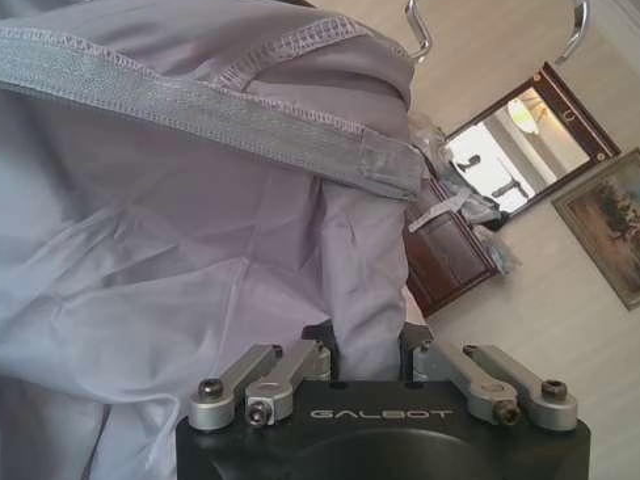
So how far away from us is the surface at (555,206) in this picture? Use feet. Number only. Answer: 10.6
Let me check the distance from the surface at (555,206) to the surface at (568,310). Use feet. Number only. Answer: 2.2
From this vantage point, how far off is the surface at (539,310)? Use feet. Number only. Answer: 10.6
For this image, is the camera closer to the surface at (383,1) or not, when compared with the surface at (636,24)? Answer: no
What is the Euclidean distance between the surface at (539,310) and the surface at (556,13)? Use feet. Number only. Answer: 6.5
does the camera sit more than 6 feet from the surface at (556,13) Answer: yes
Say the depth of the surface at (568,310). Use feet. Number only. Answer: 10.4
